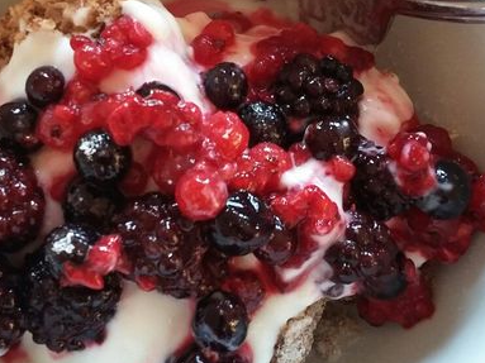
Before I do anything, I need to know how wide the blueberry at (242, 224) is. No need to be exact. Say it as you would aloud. one centimetre
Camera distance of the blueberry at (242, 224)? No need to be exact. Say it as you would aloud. twenty-six centimetres
